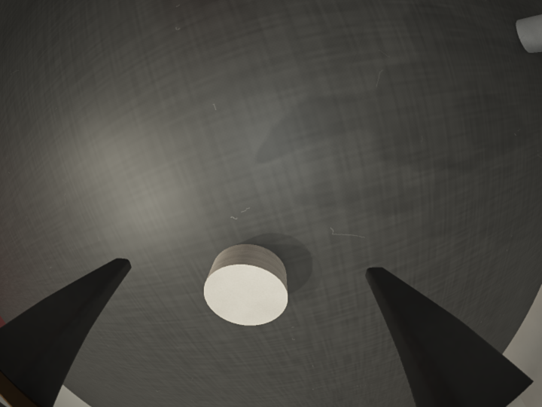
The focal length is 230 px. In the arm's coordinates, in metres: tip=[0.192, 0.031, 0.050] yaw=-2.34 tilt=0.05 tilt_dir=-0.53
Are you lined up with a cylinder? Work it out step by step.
Cylinder: pixel (247, 285)
Where the gripper would land: (256, 205)
Gap right in the image ≈ -0.004 m
Gap up in the image ≈ -0.043 m
Image right, in the arm's axes = (cos(yaw), sin(yaw)) = (cos(-2.34), sin(-2.34)) = (-0.696, -0.718)
Image up, in the arm's axes = (-sin(yaw), cos(yaw)) = (0.718, -0.696)
Move = gap right × image right + gap up × image up = -0.004 × (-0.696, -0.718) + (-0.043) × (0.718, -0.696) = (-0.028, 0.033) m
Goal = tip + move = (0.192, 0.031) + (-0.028, 0.033) = (0.164, 0.064) m
Distance to move = √((-0.028)² + 0.033²) = 0.043 m
Lined up (within 0.02 m)? 0.043 ≥ 0.02, so no
